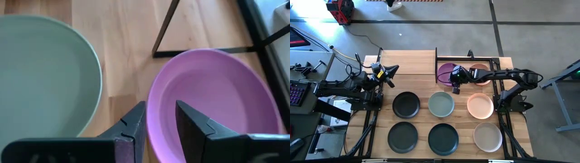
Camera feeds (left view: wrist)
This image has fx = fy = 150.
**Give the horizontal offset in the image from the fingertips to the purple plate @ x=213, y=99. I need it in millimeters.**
About 91 millimeters right.

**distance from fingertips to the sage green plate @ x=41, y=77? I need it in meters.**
I estimate 0.171 meters.

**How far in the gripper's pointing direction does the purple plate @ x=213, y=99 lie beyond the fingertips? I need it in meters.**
0.109 meters along the approach axis.

